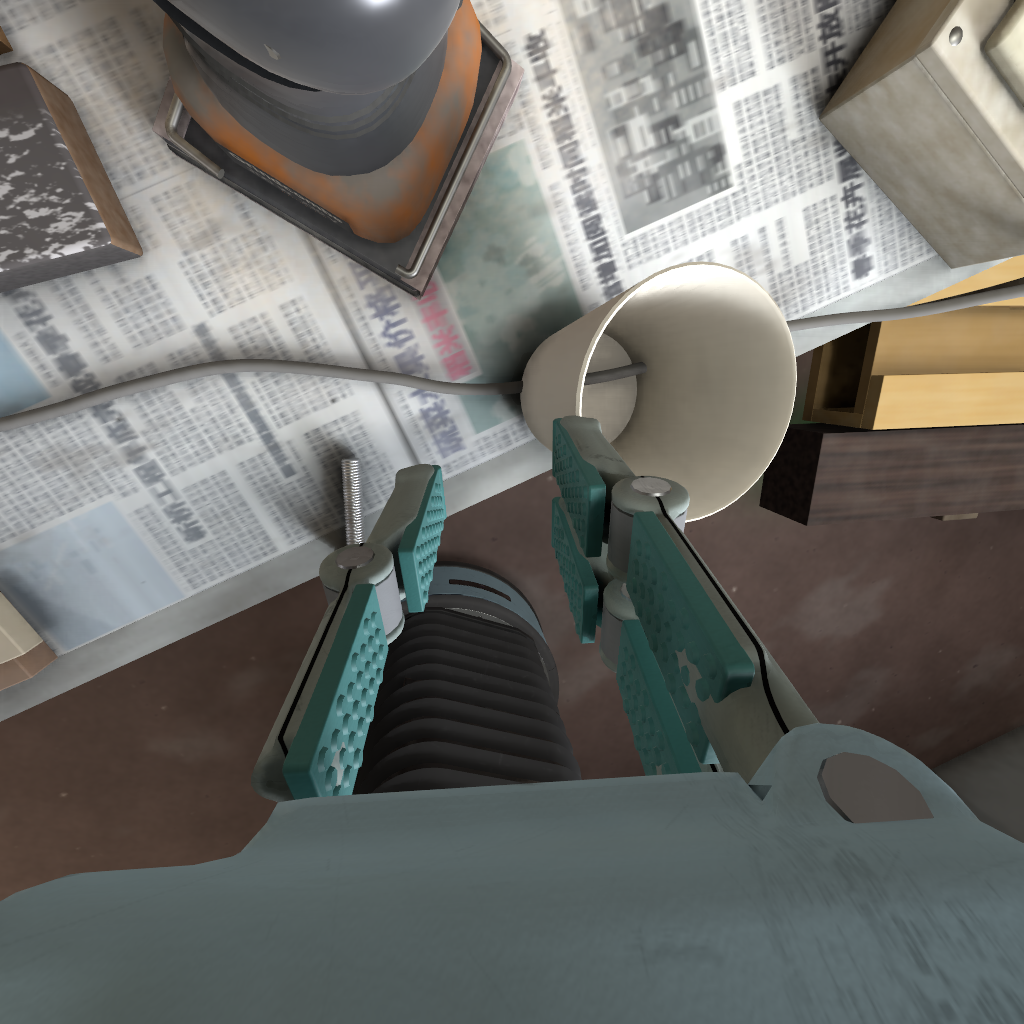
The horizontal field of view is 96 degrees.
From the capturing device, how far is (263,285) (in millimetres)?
214

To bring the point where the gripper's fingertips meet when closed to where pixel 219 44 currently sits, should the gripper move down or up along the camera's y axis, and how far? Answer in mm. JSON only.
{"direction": "up", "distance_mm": 112}

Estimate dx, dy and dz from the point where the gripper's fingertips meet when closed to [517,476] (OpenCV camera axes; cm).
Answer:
(0.7, -2.1, 12.9)

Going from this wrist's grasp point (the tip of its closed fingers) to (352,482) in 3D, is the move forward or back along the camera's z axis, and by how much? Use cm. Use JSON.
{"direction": "forward", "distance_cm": 10.6}

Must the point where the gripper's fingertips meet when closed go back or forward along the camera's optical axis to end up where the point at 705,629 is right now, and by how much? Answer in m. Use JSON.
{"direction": "back", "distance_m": 0.073}

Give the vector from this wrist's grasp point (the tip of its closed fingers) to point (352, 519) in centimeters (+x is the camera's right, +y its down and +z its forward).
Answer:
(-8.0, 0.3, 11.0)

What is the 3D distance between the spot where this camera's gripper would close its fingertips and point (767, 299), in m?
0.12

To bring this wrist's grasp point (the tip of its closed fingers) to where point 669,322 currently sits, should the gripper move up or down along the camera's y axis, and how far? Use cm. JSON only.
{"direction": "up", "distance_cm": 8.3}

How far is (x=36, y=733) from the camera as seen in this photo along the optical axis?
108.8 centimetres

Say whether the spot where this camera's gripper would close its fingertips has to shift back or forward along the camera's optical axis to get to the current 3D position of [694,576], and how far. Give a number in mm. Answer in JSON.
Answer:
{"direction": "back", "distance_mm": 64}

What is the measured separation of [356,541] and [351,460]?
0.141ft

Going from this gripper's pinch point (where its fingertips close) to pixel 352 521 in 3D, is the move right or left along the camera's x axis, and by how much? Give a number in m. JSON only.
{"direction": "left", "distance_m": 0.080}

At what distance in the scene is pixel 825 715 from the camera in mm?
1479

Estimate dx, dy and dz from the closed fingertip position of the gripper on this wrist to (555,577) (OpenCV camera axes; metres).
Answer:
(0.115, 0.167, 1.052)

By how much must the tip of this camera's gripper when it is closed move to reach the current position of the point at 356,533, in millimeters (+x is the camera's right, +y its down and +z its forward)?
(-78, 10, 112)

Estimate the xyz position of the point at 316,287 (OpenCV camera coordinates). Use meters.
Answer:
(-0.092, -0.106, 0.218)

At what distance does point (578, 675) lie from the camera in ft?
4.21

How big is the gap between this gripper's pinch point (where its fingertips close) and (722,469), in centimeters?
10.9
